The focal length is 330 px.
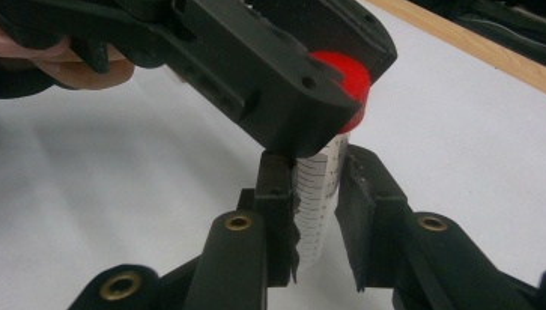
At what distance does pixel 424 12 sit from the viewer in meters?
0.49

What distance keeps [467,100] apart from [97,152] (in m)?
0.36

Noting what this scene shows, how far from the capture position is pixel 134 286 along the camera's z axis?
0.06m

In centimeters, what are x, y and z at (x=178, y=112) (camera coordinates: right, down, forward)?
(-8.8, -4.0, 30.9)

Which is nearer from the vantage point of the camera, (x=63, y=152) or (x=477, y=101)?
(x=63, y=152)

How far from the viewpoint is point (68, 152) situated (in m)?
0.27

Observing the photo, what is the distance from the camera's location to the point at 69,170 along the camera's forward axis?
26.2 cm

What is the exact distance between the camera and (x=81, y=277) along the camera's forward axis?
21.0 cm

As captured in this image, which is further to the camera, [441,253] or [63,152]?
[63,152]

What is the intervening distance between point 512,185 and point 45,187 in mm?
374

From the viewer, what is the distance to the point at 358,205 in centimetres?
8.2

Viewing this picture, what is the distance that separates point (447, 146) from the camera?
29.2cm

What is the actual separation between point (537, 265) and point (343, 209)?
21.9 centimetres

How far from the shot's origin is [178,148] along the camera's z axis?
28.1 centimetres

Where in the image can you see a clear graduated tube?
[316,193]

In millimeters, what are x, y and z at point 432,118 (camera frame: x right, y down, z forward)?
(157, -36, 316)

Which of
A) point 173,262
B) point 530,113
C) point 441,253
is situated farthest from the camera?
point 530,113

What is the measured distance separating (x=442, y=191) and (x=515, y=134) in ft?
0.38
